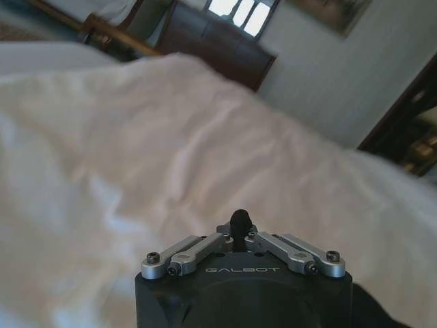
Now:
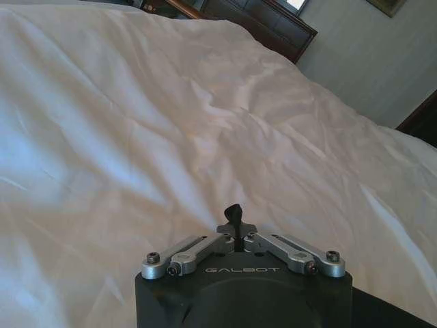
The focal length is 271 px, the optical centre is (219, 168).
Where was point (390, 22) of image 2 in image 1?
[344, 43]
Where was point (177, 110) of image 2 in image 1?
[40, 251]
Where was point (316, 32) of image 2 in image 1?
[274, 57]
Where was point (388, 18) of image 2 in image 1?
[341, 39]
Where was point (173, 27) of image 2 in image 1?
[82, 88]
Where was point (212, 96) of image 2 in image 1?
[119, 195]
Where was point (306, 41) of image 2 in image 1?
[267, 65]
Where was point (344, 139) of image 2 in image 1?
[311, 194]
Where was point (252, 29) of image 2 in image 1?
[212, 56]
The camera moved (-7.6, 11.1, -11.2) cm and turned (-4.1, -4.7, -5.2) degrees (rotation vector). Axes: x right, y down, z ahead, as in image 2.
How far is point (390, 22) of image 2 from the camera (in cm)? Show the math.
In image 1: (344, 43)
Lens distortion: small
Without the rotation = (344, 43) rotated by (4.1, 4.7, 5.2) degrees = (390, 26)
Shift in y = 26 − 22 = 4 px, too small to triangulate
Depth ≈ 286.5 cm
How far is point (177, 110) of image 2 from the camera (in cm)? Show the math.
In image 1: (40, 251)
Lens distortion: small
Without the rotation = (40, 251) rotated by (4.1, 4.7, 5.2) degrees = (68, 212)
Shift in x = 68 − 177 = -109 px
Pixels from centre = 68 − 219 = -151 px
Depth = (focal length × move right − pixels from centre × move ahead) / shift = (271 × (-7.6) − (-151) × (-11.2)) / (-109) = (-2059.6 − 1691.2) / (-109) = -3750.8 / (-109) = 34.4 cm
